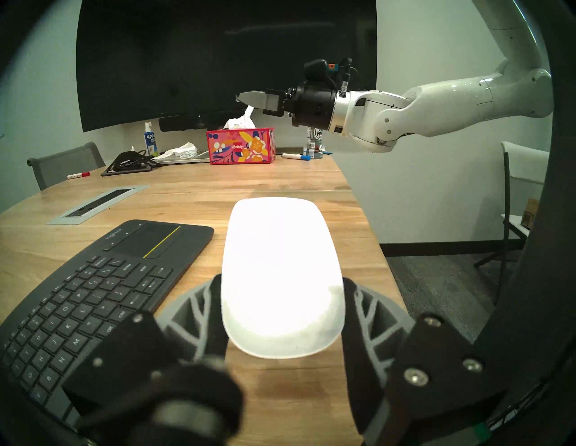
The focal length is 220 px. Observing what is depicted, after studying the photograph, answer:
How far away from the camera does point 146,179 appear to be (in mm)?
635

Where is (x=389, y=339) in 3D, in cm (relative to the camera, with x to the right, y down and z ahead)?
(3.6, 4.2, 7.2)

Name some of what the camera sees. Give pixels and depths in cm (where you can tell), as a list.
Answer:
- white glossy mouse (280, 273)
- dark grey keyboard (93, 296): 15.6 cm

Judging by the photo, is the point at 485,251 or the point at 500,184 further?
the point at 485,251

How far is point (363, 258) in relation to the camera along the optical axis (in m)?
0.23

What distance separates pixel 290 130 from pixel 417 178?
2.595 feet

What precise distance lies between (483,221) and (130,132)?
7.815ft

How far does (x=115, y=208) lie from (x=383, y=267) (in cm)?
48.6

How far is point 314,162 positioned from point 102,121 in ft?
4.17

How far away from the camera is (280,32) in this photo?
34.95 inches

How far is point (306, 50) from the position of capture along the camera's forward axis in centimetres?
91.9

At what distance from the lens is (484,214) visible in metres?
1.29

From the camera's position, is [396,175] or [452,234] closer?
[396,175]

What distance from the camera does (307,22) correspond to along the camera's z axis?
86.4 centimetres

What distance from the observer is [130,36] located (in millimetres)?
874

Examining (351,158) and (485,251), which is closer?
(351,158)

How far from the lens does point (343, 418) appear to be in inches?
3.87

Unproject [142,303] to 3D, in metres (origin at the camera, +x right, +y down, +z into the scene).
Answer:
(-0.113, 0.065, 0.158)
